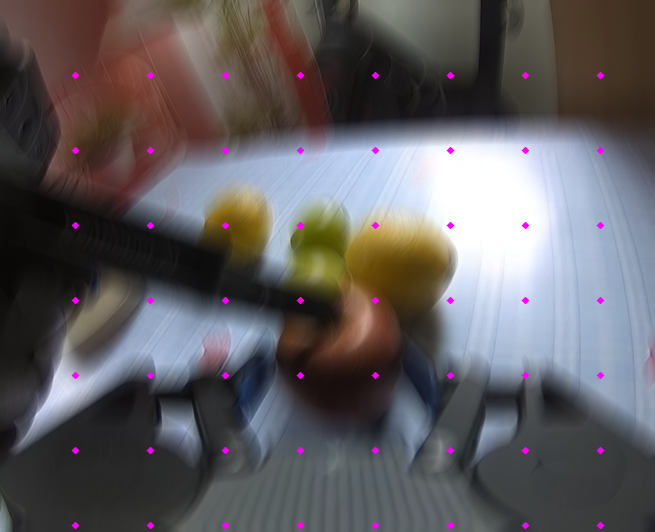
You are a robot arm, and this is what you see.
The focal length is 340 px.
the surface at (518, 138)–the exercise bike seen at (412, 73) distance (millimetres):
542
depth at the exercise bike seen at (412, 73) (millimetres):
739
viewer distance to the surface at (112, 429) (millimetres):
56
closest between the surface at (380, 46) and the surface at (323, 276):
surface at (323, 276)
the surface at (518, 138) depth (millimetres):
309
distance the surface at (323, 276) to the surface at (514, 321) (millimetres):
108
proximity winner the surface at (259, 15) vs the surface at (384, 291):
surface at (384, 291)
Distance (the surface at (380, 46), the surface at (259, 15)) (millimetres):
362
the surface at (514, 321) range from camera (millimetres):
170
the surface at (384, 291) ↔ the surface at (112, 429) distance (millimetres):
145
